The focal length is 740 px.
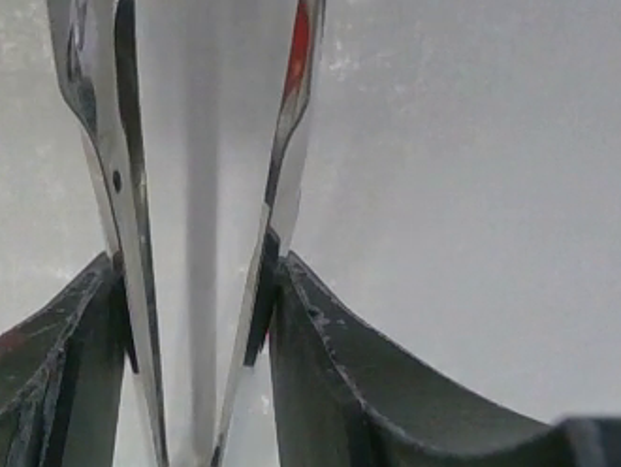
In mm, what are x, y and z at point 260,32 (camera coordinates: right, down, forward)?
(-11, -43, 155)

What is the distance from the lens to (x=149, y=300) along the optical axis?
0.197 metres

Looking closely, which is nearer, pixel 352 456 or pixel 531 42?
pixel 352 456

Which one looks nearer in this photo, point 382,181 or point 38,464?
point 38,464

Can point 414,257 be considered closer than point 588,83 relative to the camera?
No

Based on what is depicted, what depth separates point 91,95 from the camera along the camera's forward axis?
0.157 meters

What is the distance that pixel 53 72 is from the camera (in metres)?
0.154

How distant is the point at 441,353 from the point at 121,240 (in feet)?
0.343

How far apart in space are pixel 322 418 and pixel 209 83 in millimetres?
97

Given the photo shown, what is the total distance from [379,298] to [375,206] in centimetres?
3.3

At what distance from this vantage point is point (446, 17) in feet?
0.521

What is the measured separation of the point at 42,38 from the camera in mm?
149

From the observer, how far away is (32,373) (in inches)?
3.24

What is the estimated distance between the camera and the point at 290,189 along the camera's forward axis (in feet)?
0.601

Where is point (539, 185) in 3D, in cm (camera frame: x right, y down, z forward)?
(5.6, -1.2, 19.2)

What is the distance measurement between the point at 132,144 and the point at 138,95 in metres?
0.013

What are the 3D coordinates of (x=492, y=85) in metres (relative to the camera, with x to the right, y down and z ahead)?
(0.041, -0.034, 0.171)

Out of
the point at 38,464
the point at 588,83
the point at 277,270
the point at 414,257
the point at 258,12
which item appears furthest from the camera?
the point at 414,257

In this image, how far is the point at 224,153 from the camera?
0.173 meters

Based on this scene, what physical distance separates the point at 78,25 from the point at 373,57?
6.4cm

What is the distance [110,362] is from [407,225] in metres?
0.101

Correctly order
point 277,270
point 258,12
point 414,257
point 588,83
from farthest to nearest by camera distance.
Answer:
point 414,257 > point 588,83 > point 258,12 > point 277,270

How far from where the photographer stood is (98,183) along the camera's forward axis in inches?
6.83
